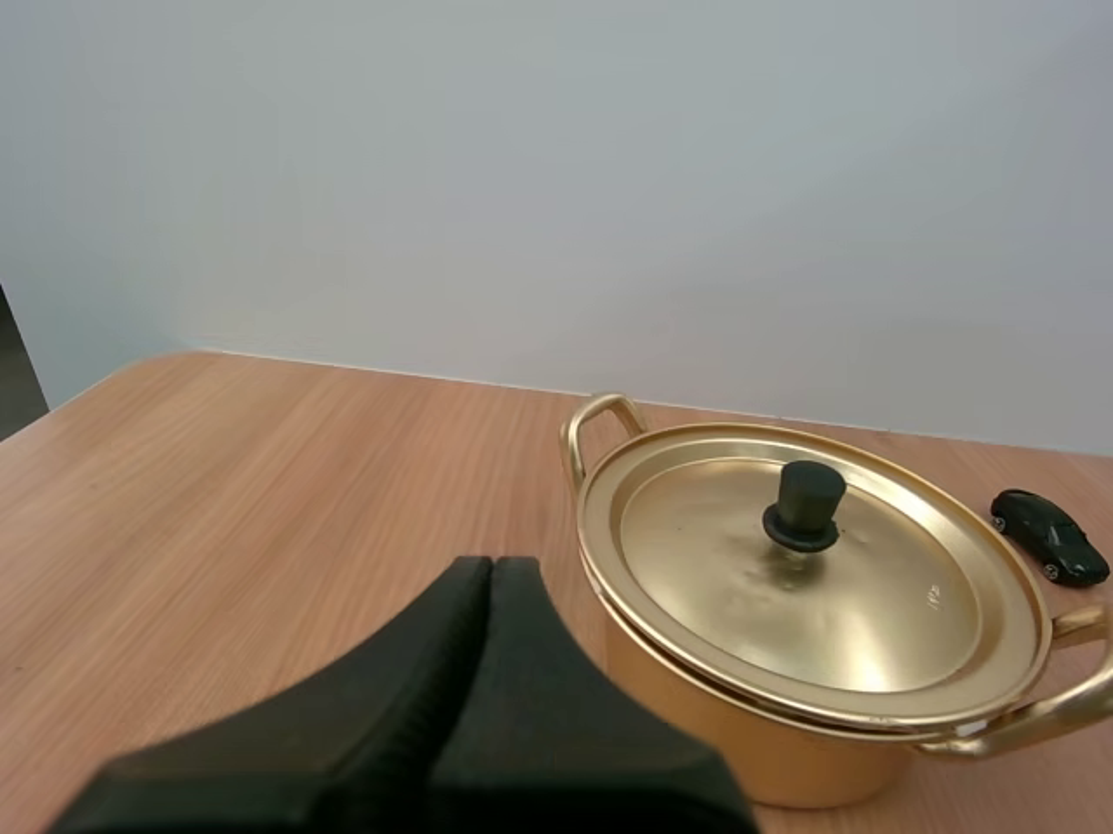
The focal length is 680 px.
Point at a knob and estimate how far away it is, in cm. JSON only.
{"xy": [806, 504], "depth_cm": 24.2}
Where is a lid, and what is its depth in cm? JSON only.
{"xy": [870, 600], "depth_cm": 23.2}
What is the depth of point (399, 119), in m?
0.421
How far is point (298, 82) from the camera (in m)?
0.414
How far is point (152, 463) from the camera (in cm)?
38.8
